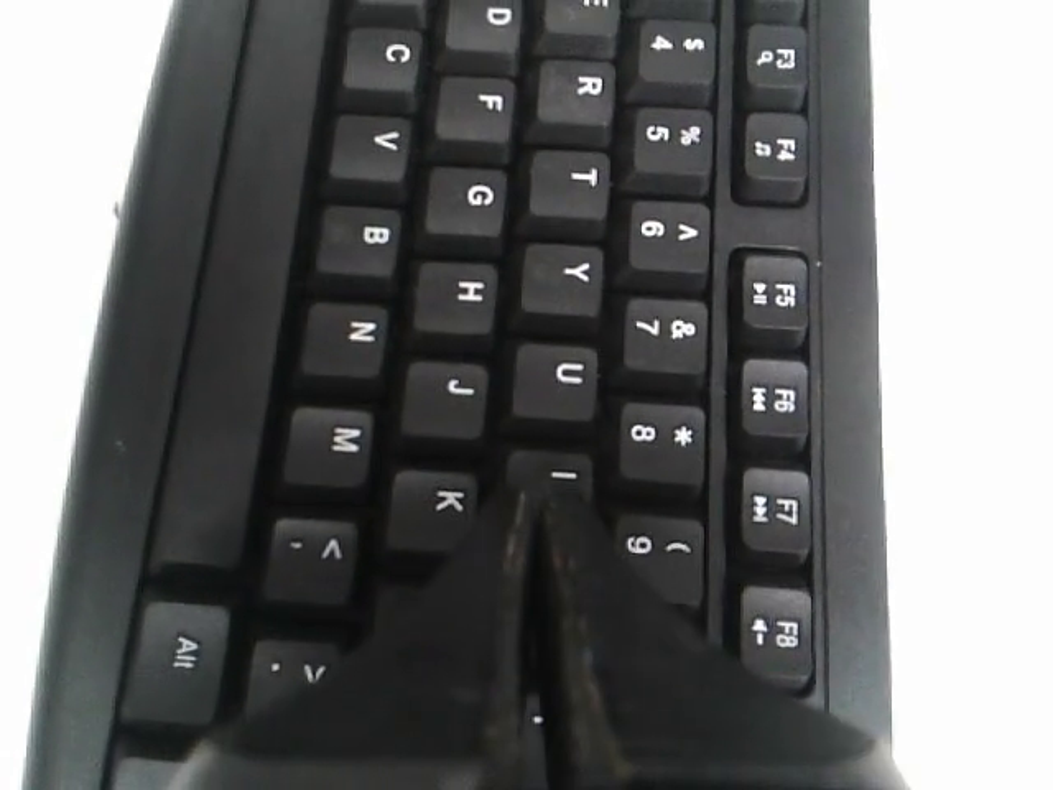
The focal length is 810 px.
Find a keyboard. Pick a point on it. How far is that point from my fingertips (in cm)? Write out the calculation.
Where the fingertips would meet: at (536, 589), depth ≈ 12.0 cm
Keyboard: at (451, 250), depth ≈ 15.2 cm
Ahead = object depth − fingertip depth = 15.2 − 12.0 = 3.2 cm
Right of the fingertips ≈ -1.5 cm
Down from the fingertips ≈ -5.4 cm
Straight-line distance = √(ahead² + right² + down²) = √(3.2² + (-1.5)² + (-5.4)²) = 6.5 cm
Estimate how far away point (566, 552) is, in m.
0.094
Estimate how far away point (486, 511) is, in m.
0.106
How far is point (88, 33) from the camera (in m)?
0.185
